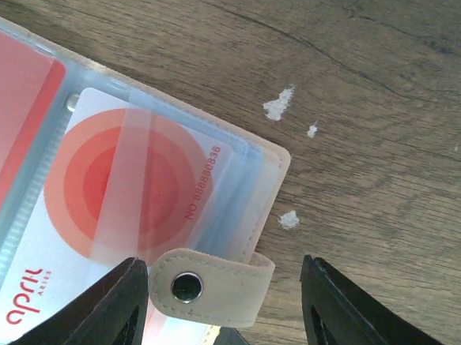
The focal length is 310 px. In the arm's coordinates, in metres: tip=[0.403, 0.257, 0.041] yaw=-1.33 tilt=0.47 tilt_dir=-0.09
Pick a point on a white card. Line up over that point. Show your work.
White card: pixel (126, 190)
Spot straight below the gripper: (223, 275)
Gap right in the picture ≈ -0.031 m
Gap up in the picture ≈ 0.026 m
Picture right, in the arm's axes = (cos(yaw), sin(yaw)) = (cos(-1.33), sin(-1.33)) = (0.238, -0.971)
Picture up, in the arm's axes = (-sin(yaw), cos(yaw)) = (0.971, 0.238)
Move = gap right × picture right + gap up × picture up = -0.031 × (0.238, -0.971) + 0.026 × (0.971, 0.238) = (0.018, 0.036) m
Target = tip + move = (0.403, 0.257) + (0.018, 0.036) = (0.421, 0.293) m
Length of the move = √(0.018² + 0.036²) = 0.040 m
Lined up before moving (within 0.02 m)? 0.040 ≥ 0.02, so no
